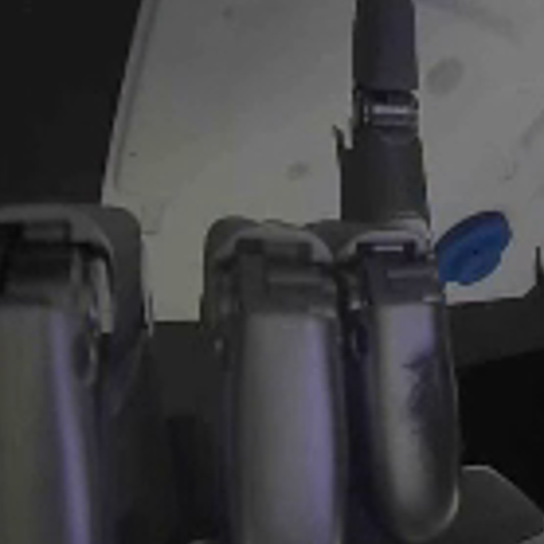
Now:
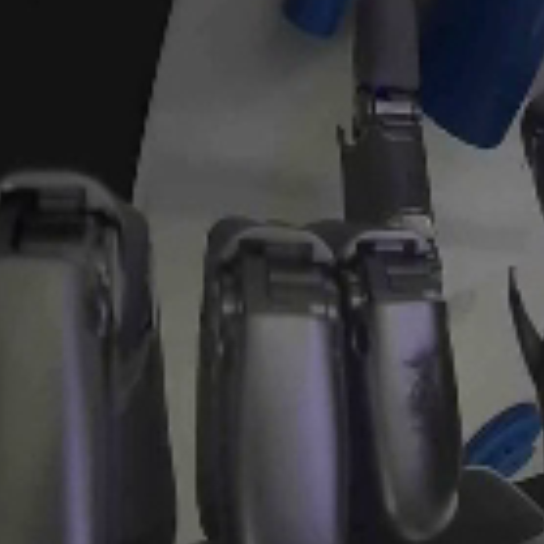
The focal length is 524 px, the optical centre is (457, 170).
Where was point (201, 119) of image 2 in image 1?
out of view
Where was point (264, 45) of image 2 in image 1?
out of view
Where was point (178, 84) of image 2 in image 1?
out of view
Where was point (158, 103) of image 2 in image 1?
out of view
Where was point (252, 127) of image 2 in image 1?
out of view
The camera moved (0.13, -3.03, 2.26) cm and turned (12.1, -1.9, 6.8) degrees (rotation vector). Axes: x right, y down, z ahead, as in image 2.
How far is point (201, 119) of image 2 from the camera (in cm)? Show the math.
Match in image 1: out of view, so can't triangulate
Depth ≈ 13.0 cm
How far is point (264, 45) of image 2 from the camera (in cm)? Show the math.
Match in image 1: out of view, so can't triangulate
Depth ≈ 12.9 cm
